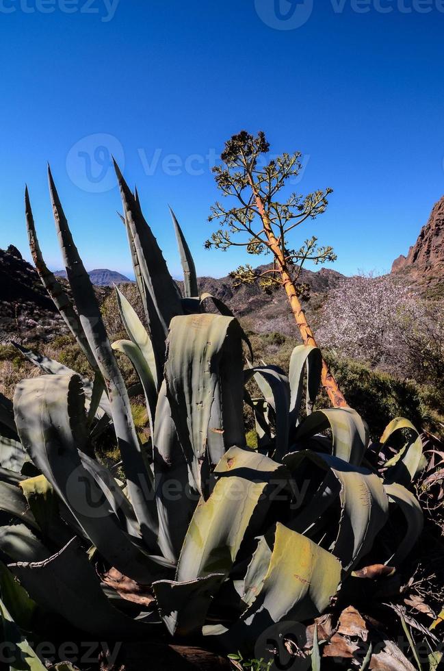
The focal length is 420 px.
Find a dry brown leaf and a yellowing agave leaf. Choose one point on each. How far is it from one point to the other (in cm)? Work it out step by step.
Dry brown leaf: pixel (128, 588), depth ≈ 138.4 cm
Yellowing agave leaf: pixel (206, 387), depth ≈ 119.5 cm
Gap across the image ≈ 73.2 cm
Depth gap = 138.4 − 119.5 = 18.9 cm
Straight-line distance = √(gap across the image² + depth gap²) = √(73.2² + 18.9²) = 75.6 cm
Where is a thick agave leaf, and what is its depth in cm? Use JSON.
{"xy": [111, 376], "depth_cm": 140.8}
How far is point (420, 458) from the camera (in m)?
1.81
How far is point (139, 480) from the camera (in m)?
1.41
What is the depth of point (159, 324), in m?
1.40
